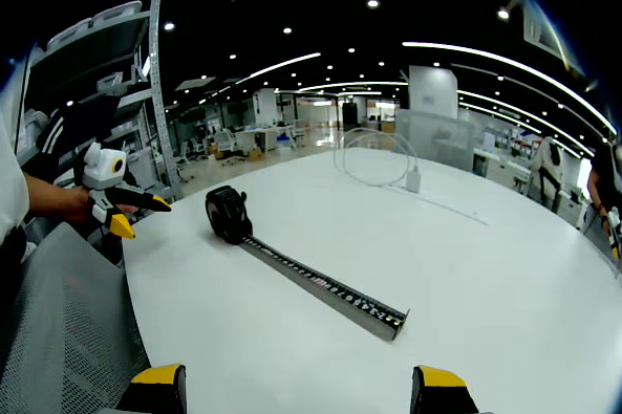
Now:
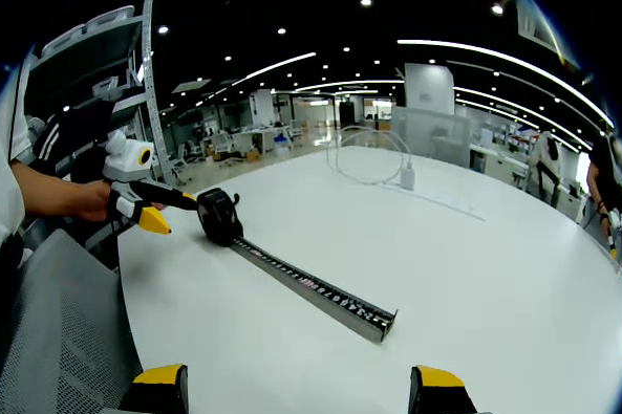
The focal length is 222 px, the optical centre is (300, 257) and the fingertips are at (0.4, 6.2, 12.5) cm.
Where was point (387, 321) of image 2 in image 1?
[400, 320]
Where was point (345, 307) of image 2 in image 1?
[358, 307]
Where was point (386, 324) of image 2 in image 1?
[398, 323]
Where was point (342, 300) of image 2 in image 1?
[355, 299]
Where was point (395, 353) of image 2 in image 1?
[405, 352]
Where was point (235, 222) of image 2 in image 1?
[245, 220]
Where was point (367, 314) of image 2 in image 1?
[380, 314]
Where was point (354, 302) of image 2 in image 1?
[366, 301]
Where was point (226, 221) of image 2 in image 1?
[235, 219]
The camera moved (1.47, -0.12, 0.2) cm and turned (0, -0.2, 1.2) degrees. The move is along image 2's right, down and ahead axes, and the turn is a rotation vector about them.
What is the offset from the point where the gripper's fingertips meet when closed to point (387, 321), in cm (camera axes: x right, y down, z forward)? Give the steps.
Match in image 1: (400, 320)
Lens distortion: too large to triangulate
Estimated depth ≈ 18.2 cm
Right of the camera ≈ 7.8 cm
Down from the camera ≈ 5.7 cm
From the fingertips = (right, down, depth) - fingertips = (7.8, 5.7, 18.2) - (0.4, 6.2, 12.5) = (7.4, -0.5, 5.7) cm
Between the fingers? no
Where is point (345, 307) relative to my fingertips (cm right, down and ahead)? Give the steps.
Match in image 1: (358, 307)
Lens distortion: small
Corrected for the turn = (358, 307) rotated by (0, 0.2, -1.2) degrees = (360, 306)
Disparity in x = 360 - 345 = 15 px
Pixels from centre = 360 - 300 = 60 px
Depth = (focal length · move right - pixels from centre · move ahead) / disparity = (222 · 1.47 - 60 · 0.2) / 15 = (326.34 - 12) / 15 = 314.34 / 15 = 21.0 cm
Right of the camera ≈ 4.4 cm
Down from the camera ≈ 4.8 cm
From the fingertips = (right, down, depth) - fingertips = (4.4, 4.8, 21.0) - (0.4, 6.2, 12.5) = (4.0, -1.4, 8.5) cm
Between the fingers? no
